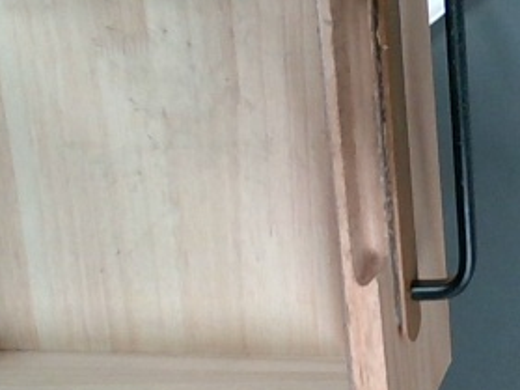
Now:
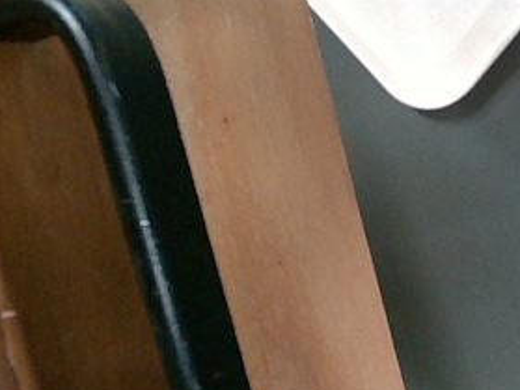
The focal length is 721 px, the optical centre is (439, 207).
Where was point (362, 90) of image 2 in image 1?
hidden
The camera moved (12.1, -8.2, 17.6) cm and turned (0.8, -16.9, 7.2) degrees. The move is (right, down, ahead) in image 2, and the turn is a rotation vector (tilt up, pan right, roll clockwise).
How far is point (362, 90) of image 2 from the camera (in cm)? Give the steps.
In image 1: hidden, so can't triangulate
Estimated depth ≈ 40.6 cm
